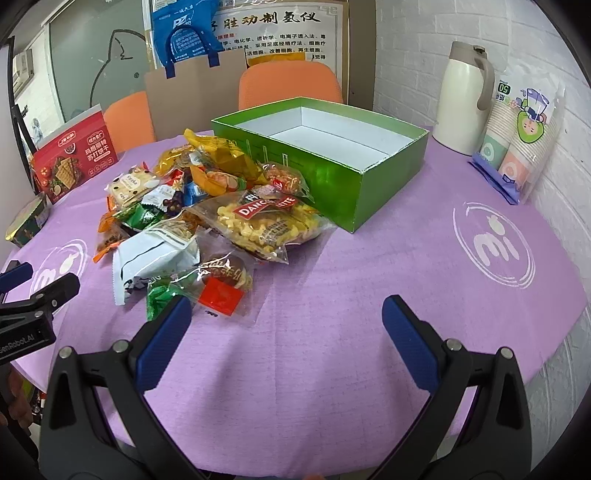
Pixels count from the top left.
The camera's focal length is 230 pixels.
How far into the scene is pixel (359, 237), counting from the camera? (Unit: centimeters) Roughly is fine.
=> Maybe 22 cm.
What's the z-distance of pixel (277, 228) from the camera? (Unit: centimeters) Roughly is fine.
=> 17 cm.
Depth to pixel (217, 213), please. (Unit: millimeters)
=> Depth: 183 mm.
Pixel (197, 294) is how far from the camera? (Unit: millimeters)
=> I'd estimate 147 mm.
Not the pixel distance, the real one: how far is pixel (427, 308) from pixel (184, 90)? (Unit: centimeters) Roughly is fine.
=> Around 95 cm.
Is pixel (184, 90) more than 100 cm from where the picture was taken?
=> No
